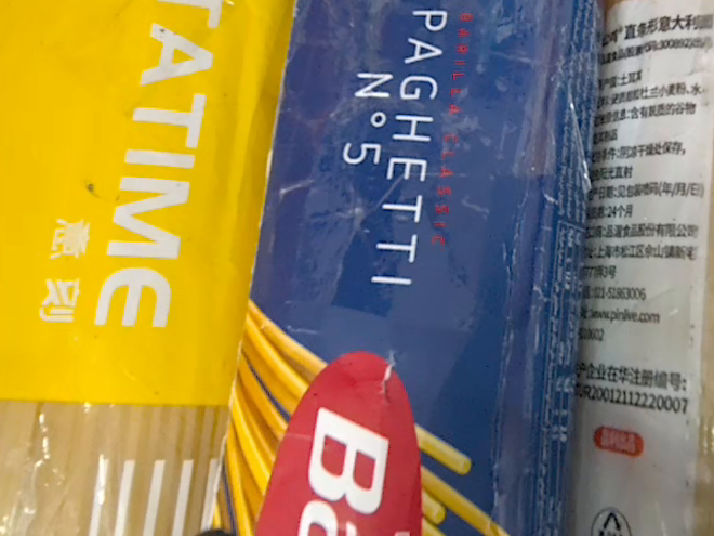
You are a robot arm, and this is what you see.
Q1. Tell me how far into the scene the point at x=699, y=265 sits, measured from the camera.
A1. It's about 14.3 centimetres away.

Q2. Compute the depth of the point at x=347, y=331 in camera coordinates.
A2. Around 15.8 centimetres.

Q3. Camera distance of the point at x=709, y=486?
A3. It's roughly 13.8 centimetres from the lens.

Q4. From the point at x=383, y=209, how far is the point at x=699, y=265?
A4. Straight line: 6.8 centimetres.

Q5. what is distance of the point at x=615, y=261 to the camera
A5. Approximately 15.8 centimetres.

Q6. What's the camera depth reading for the point at x=383, y=209?
A6. Looks like 16.0 centimetres.

Q7. From this vantage point, how far off is the point at x=351, y=48?
A7. About 17.1 centimetres.

